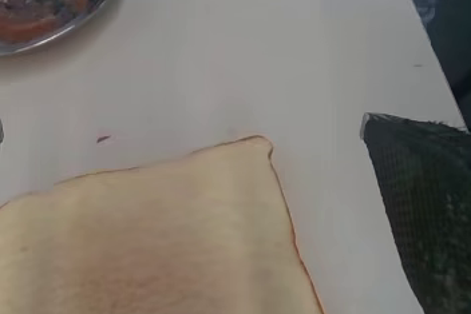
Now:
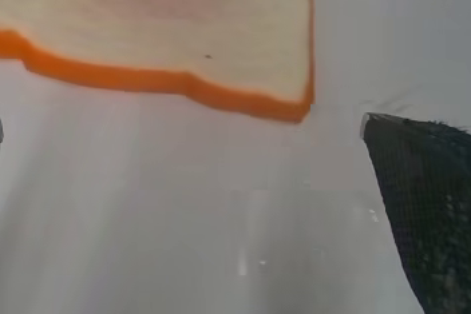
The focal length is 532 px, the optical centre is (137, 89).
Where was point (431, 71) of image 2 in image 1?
hidden
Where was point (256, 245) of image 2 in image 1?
out of view
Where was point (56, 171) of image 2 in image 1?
out of view
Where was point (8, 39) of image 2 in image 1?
out of view
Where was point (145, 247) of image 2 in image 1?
out of view
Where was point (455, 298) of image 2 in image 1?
on the gripper
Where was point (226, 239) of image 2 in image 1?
out of view
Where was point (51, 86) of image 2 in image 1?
out of view
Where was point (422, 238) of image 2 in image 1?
on the gripper
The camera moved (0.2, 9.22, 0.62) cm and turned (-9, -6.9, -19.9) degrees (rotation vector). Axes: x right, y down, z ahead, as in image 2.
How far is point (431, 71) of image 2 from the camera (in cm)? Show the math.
Match in image 1: hidden, so can't triangulate
Estimated depth ~ 18.4 cm
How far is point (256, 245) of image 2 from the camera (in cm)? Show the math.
Match in image 1: out of view, so can't triangulate
Estimated depth ~ 15.4 cm
